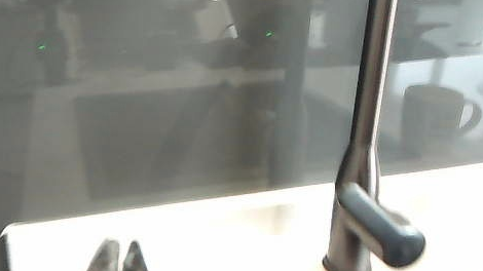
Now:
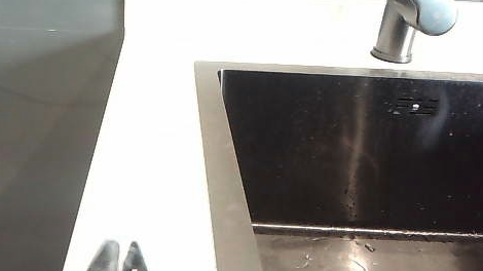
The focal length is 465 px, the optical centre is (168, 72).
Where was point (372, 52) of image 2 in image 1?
[324, 263]
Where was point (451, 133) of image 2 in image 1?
out of view
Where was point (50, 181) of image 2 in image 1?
out of view
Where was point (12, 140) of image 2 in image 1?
out of view
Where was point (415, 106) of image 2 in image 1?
out of view
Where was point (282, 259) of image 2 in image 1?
out of view
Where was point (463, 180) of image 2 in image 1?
out of view
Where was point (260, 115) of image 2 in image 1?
out of view
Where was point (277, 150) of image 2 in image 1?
out of view
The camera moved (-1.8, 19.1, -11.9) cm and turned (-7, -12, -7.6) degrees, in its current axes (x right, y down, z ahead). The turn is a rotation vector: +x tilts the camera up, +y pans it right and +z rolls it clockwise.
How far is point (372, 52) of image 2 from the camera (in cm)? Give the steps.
Same point in image 1: (324, 263)
Lens distortion: small
Corrected for the turn = (324, 263) rotated by (7, 12, 7.6) degrees = (406, 239)
Disparity in y = 239 − 52 = 187 px
Pixels from centre = 239 − 72 = 167 px
Depth = (focal length × move down − pixels from centre × move ahead) ÷ disparity = (465 × 19.1 − 167 × (-11.9)) ÷ 187 = (8881.5 − (-1987.3)) ÷ 187 = 10868.8 ÷ 187 = 58.1 cm
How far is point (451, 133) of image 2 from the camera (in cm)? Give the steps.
Same point in image 1: out of view, so can't triangulate
Depth by eye ≈ 53.1 cm
